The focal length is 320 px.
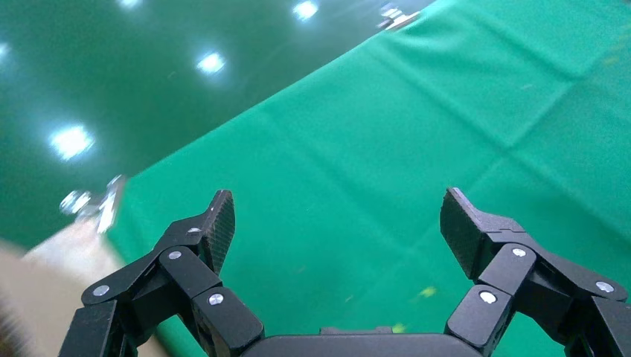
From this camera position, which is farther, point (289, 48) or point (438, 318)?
point (289, 48)

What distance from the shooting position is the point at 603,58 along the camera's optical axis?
662 mm

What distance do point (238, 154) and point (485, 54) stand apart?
20.21 inches

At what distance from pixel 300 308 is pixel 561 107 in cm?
58.4

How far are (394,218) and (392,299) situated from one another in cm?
11.0

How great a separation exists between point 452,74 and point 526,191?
242 mm

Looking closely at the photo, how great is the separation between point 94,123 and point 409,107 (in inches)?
19.01

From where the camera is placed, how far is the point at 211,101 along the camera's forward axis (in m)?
0.499

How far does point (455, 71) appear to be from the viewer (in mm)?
595

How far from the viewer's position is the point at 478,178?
502mm

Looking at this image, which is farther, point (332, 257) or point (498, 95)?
point (498, 95)

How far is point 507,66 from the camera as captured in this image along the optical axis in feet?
2.027

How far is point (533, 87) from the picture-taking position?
602 millimetres

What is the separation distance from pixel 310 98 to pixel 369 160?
5.51 inches

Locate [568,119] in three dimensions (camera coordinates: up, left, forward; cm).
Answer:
(11.4, -45.3, 57.7)

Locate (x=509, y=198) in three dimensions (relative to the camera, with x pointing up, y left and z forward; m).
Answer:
(-0.024, -0.297, 0.495)

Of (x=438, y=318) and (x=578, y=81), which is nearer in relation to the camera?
(x=438, y=318)

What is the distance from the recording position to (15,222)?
1.272 ft

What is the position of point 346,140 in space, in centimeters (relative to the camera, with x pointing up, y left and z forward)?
(6.5, -4.7, 50.1)

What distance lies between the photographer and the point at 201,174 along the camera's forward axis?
0.447 m

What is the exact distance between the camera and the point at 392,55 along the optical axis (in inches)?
23.17
